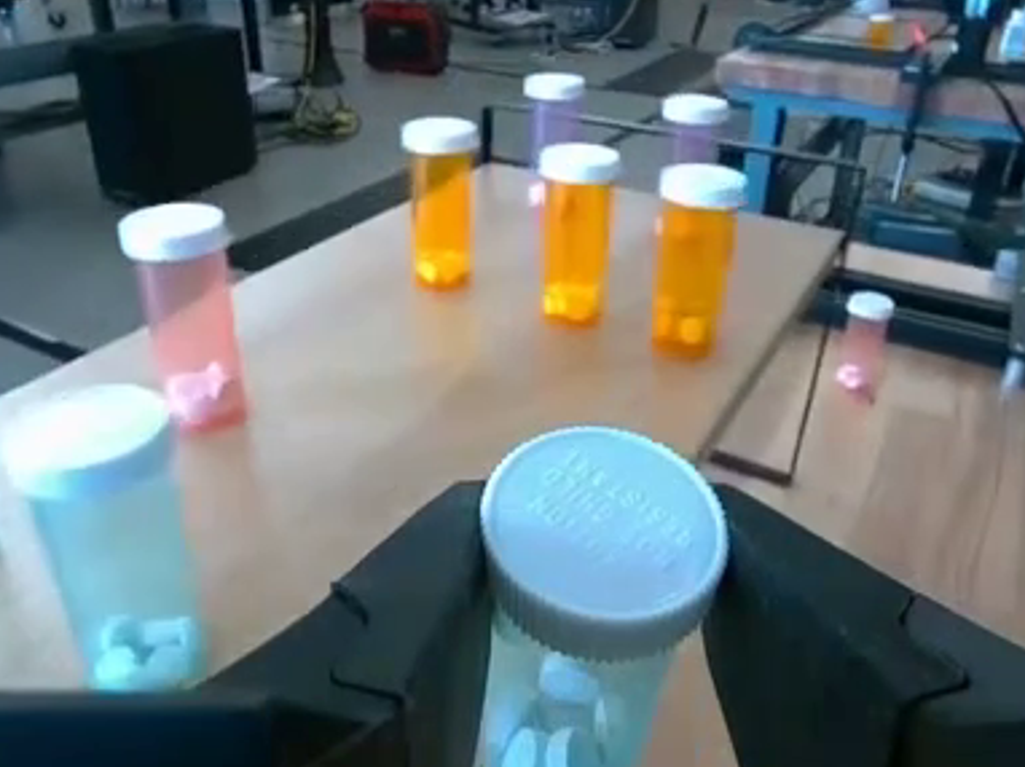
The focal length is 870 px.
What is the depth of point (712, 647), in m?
0.097
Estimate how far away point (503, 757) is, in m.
0.119
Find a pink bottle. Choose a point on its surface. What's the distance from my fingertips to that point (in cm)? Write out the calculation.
Where the fingertips would meet: at (609, 526), depth ≈ 11.0 cm
Pink bottle: at (175, 237), depth ≈ 22.6 cm
Forward = object depth - fingertip depth = 22.6 - 11.0 = 11.6 cm
Right of the fingertips ≈ -10.2 cm
Down from the fingertips ≈ -5.5 cm
Total distance = sqrt(forward^2 + right^2 + down^2) = sqrt(11.6^2 + (-10.2)^2 + (-5.5)^2) = 16.4 cm
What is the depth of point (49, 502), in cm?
14.0
